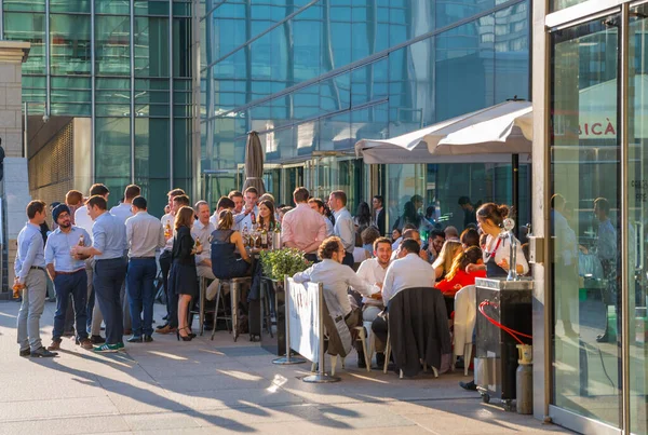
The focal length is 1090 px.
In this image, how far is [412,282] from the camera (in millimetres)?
10844

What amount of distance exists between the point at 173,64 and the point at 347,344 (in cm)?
3037

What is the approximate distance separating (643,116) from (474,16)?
10.4 m

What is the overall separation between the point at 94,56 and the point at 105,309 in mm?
27339

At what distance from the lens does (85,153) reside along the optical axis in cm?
3903

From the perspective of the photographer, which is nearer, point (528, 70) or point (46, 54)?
point (528, 70)

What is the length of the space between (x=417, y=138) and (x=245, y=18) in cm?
2247

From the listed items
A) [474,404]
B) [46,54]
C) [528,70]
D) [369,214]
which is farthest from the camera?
[46,54]

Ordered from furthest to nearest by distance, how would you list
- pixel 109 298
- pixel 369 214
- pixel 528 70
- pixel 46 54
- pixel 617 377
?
pixel 46 54 → pixel 369 214 → pixel 528 70 → pixel 109 298 → pixel 617 377

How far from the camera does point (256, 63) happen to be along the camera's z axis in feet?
109

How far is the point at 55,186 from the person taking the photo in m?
45.1

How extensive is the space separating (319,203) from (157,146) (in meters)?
25.4

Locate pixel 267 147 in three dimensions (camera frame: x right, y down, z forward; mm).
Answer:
(-1639, -2029, 31375)

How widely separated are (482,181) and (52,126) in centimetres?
2857

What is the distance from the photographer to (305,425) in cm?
871

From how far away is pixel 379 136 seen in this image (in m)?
21.6

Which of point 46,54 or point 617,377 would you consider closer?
point 617,377

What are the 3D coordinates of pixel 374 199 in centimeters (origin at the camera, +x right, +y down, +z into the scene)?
(94, -35, 2041)

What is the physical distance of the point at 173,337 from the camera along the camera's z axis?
1508 cm

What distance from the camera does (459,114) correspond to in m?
18.0

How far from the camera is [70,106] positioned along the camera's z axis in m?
38.8

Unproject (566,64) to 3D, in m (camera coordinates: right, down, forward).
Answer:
(1.93, -1.22, 8.63)

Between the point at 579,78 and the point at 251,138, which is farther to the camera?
the point at 251,138
